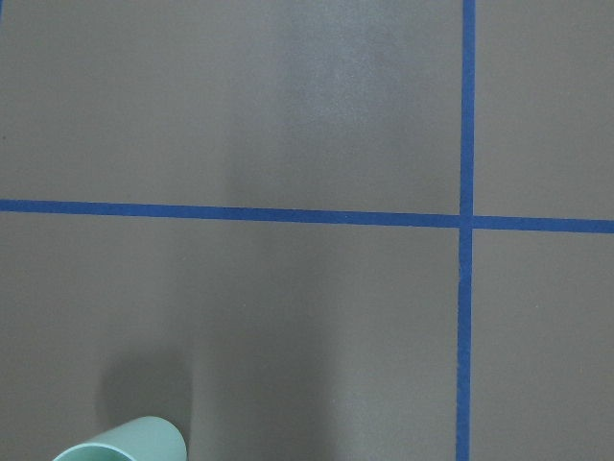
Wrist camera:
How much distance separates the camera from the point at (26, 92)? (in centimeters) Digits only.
37.2
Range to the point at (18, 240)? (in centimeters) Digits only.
36.1
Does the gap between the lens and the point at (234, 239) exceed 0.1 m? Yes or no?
Yes.
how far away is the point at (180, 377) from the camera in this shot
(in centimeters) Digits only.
34.4
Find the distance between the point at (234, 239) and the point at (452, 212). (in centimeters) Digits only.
17.1
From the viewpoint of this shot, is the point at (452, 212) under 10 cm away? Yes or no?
No.
